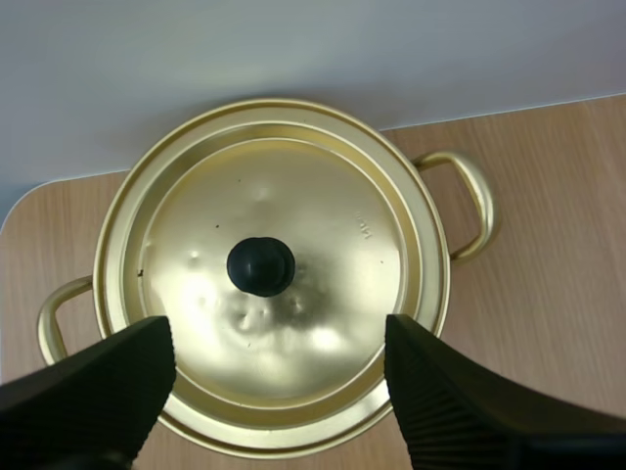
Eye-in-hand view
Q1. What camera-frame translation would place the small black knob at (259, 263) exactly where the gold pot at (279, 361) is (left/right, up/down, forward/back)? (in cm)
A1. 0.5 to the right / 4.8 down / 2.3 forward

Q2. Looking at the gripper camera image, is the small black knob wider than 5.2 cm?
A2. no

